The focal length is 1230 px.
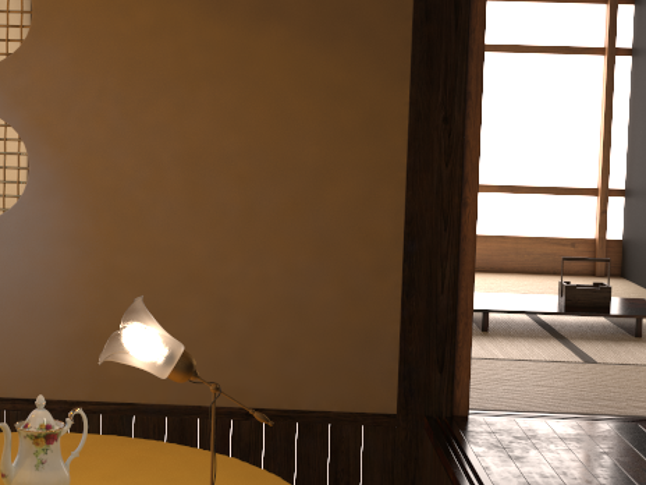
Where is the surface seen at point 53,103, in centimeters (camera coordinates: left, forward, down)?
(103, 462, -53)

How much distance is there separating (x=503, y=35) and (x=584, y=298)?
6720mm

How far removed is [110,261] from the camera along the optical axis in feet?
15.4

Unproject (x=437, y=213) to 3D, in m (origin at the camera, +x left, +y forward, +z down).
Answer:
(-0.43, 4.74, -0.11)

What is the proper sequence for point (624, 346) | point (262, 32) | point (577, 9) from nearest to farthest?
point (262, 32), point (624, 346), point (577, 9)

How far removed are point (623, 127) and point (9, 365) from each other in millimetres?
9784

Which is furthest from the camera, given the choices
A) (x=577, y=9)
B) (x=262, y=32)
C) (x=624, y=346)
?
(x=577, y=9)

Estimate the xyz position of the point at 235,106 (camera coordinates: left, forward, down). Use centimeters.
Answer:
(33, 466, -52)

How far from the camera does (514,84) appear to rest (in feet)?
43.2

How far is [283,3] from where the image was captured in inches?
182

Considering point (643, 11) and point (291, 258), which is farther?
point (643, 11)

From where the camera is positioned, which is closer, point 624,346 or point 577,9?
point 624,346

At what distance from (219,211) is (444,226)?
0.86 metres

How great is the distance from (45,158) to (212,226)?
2.27ft

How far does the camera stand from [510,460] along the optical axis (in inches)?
168

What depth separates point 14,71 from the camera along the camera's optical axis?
15.1ft

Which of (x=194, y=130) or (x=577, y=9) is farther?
(x=577, y=9)

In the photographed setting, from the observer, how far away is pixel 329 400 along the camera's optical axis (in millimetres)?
4806

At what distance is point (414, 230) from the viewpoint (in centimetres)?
474

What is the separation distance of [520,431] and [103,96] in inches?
78.2

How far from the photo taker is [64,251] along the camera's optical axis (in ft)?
15.4

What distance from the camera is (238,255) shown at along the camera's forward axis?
4723 millimetres

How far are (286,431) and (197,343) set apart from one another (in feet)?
1.58
